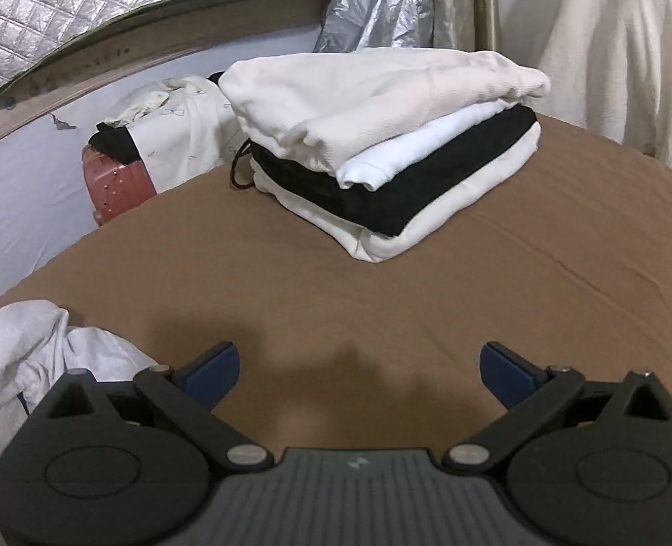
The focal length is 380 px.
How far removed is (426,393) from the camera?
0.30 metres

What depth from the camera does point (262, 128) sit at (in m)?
0.45

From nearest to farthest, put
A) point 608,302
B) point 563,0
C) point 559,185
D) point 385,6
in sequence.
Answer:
point 608,302 < point 559,185 < point 563,0 < point 385,6

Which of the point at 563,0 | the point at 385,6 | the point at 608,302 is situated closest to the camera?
the point at 608,302

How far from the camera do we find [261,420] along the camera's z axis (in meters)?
0.30

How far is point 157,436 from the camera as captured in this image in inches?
2.51

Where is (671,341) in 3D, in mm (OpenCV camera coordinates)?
(347, 73, 272)

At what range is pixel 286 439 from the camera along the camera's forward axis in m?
0.29

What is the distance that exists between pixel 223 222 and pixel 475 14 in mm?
1173

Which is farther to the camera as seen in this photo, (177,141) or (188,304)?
(177,141)

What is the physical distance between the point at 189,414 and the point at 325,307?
0.31 metres

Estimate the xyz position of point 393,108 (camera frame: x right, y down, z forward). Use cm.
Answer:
(6.1, -17.9, 38.4)

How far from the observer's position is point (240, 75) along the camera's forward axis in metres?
0.46

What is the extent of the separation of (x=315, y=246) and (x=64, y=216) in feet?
3.13

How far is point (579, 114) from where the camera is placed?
80.5cm

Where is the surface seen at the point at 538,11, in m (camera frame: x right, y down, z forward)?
(0.687, -0.904, 0.935)

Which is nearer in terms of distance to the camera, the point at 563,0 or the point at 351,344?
the point at 351,344

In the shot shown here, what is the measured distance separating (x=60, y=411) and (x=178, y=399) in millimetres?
34

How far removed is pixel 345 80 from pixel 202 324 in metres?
0.34

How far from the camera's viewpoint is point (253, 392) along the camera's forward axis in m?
0.32

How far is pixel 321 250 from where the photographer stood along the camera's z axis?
1.480ft

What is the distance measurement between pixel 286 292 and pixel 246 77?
0.30 m

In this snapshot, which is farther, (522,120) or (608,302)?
(522,120)
